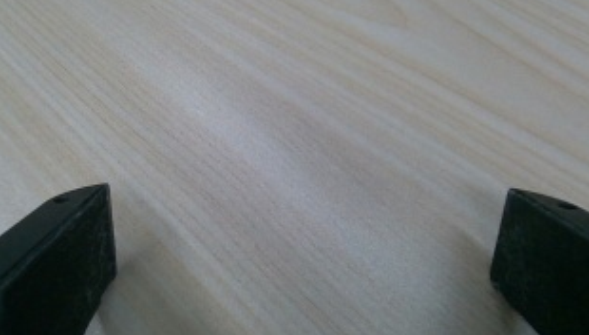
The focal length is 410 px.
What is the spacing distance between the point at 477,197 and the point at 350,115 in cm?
4.0

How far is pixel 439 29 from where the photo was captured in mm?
141

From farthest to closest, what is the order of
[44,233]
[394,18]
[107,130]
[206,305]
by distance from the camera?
[394,18]
[107,130]
[206,305]
[44,233]

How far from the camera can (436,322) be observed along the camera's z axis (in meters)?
0.096

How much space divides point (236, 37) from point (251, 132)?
3.7 centimetres

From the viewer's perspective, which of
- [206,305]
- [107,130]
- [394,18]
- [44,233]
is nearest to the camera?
[44,233]

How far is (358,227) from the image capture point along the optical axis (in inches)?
4.15

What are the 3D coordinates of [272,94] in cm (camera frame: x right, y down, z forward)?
(-0.7, -2.2, 12.3)

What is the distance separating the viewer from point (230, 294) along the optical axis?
3.75 inches

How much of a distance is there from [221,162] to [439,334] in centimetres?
6.7

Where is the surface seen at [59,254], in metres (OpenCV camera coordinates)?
(-0.037, 0.014, 0.062)

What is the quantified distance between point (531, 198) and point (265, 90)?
7.4cm

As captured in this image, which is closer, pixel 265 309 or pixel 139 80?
pixel 265 309

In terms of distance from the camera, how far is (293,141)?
116mm

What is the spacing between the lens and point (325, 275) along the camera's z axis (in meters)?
0.099

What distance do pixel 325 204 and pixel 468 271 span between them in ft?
0.123

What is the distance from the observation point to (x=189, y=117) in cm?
11.8

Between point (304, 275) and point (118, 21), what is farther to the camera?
point (118, 21)

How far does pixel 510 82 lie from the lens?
0.431 ft

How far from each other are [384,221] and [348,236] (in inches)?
0.41

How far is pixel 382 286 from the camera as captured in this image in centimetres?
9.9

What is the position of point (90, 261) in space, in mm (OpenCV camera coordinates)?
(-37, 17, 72)
